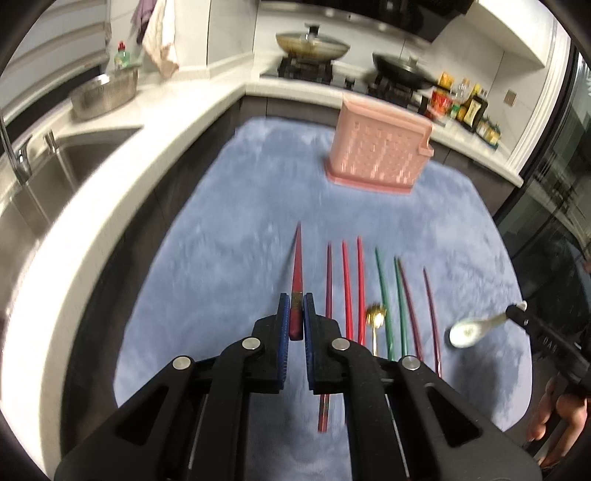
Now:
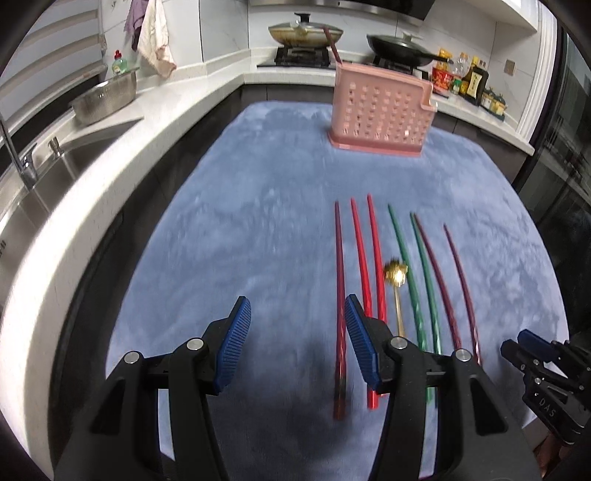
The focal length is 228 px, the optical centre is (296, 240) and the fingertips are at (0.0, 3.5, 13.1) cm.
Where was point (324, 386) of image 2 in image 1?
[311, 405]
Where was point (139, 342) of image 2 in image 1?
[150, 366]
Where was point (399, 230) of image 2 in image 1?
[382, 274]
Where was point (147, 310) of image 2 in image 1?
[155, 337]
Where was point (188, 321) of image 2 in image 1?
[195, 349]
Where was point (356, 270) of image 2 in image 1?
[342, 310]
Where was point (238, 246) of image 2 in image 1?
[239, 283]
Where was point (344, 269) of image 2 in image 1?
[332, 309]
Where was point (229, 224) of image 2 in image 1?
[230, 258]
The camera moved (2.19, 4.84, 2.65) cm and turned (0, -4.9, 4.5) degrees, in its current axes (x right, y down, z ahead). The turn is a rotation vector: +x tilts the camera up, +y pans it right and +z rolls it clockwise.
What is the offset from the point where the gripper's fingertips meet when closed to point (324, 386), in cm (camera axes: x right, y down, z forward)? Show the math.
Same point in image 1: (311, 405)
Lens distortion: too large to triangulate
Depth ≈ 16.1 cm
Right of the camera ≈ 2.4 cm
Down from the camera ≈ 12.2 cm
From the fingertips = (right, down, depth) - fingertips = (2.4, 12.2, 16.1) - (0.0, 3.5, 13.1) = (2.4, 8.7, 3.0) cm
If I closed now, would that point be between the fingertips? no
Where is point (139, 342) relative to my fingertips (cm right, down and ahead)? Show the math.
Same point in image 1: (150, 366)
Lens distortion: large, but it has little effect on this depth
Without the rotation = (150, 366) rotated by (0, 4.9, -4.5) degrees = (186, 370)
Shift in x = 186 - 139 = 47 px
Pixels from centre = 186 - 296 = -110 px
Depth = (focal length · move right - pixels from centre · move ahead) / shift = (228 · 2.19 - (-110) · 2.65) / 47 = (499.32 - (-291.5)) / 47 = 790.82 / 47 = 16.8 cm
Right of the camera ≈ -15.4 cm
Down from the camera ≈ 10.0 cm
From the fingertips = (right, down, depth) - fingertips = (-15.4, 10.0, 16.8) - (0.0, 3.5, 13.1) = (-15.4, 6.5, 3.7) cm
If I closed now, would that point be between the fingertips? no
